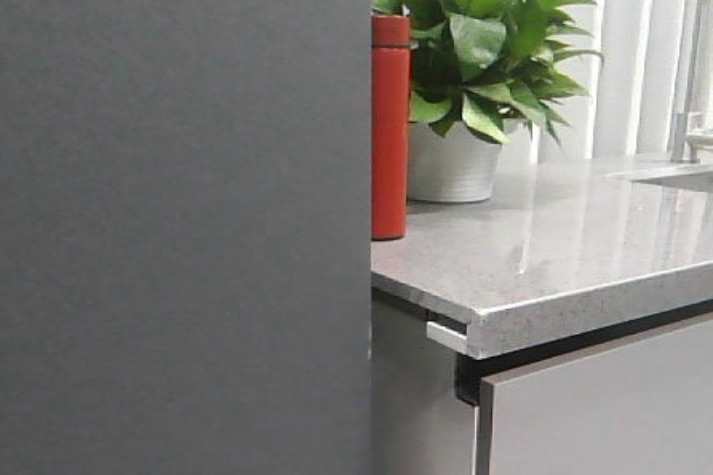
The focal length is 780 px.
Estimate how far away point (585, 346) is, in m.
0.750
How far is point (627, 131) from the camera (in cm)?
168.4
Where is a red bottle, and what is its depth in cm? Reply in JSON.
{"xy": [390, 122], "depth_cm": 83.8}
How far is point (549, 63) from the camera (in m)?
1.070
